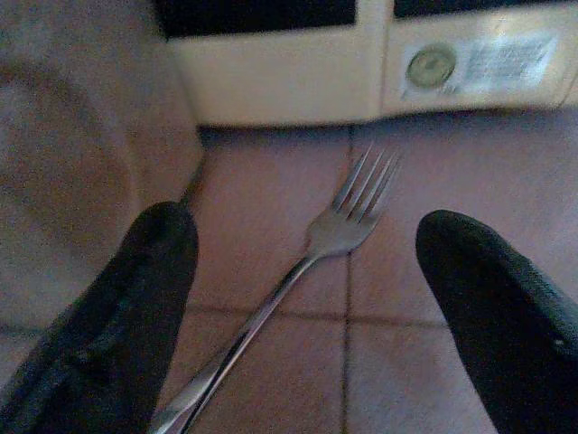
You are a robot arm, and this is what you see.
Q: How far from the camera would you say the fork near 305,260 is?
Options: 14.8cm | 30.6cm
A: 14.8cm
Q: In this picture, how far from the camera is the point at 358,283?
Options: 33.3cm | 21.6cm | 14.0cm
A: 14.0cm
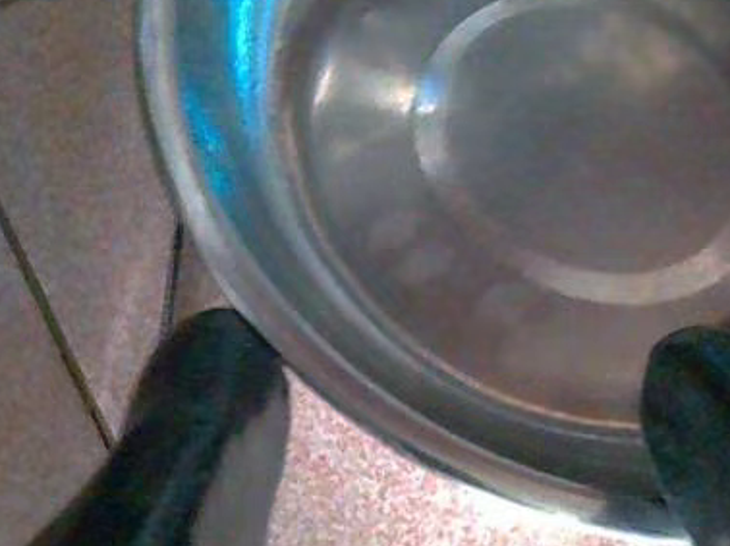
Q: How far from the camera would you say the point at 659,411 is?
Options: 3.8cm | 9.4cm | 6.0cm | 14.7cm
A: 9.4cm
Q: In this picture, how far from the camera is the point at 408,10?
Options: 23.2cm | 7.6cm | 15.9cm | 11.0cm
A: 15.9cm
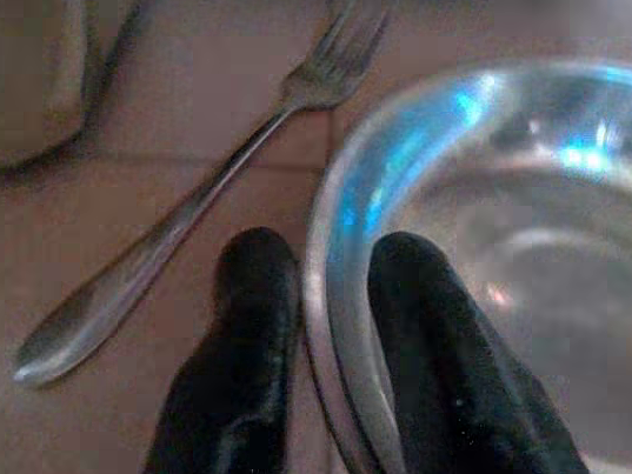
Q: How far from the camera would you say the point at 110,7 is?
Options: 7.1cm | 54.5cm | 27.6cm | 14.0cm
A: 14.0cm
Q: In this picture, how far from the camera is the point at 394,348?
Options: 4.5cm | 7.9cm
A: 7.9cm
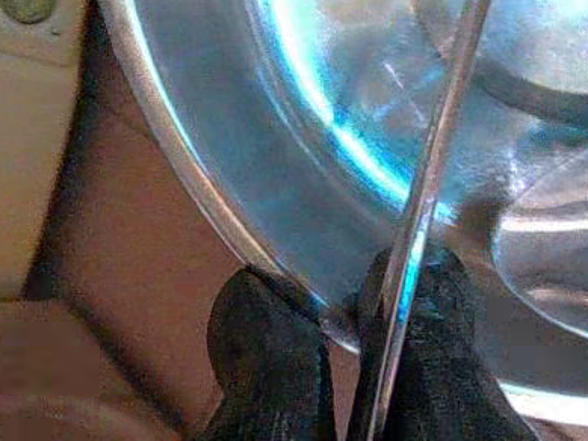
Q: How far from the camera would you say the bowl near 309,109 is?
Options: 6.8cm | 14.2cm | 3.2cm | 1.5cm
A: 14.2cm
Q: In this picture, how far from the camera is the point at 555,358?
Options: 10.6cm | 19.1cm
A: 10.6cm
